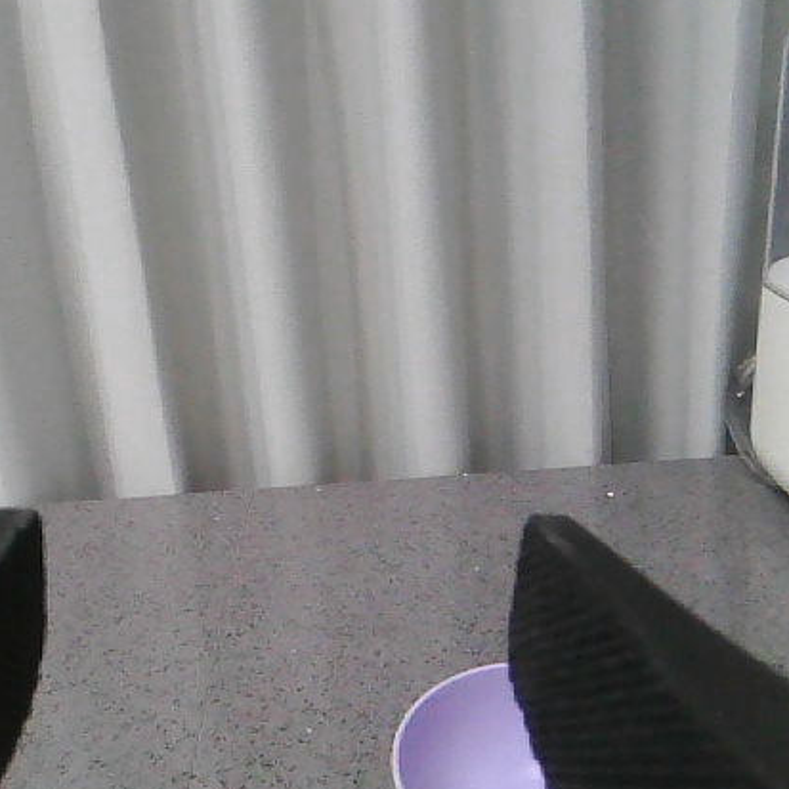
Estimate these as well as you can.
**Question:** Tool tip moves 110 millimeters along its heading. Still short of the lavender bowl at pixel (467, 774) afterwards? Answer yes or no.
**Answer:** yes

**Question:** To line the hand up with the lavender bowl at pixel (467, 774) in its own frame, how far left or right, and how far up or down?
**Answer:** To line the gripper up with the lavender bowl at pixel (467, 774) in its own frame, it should move 91 millimeters right and 288 millimeters down.

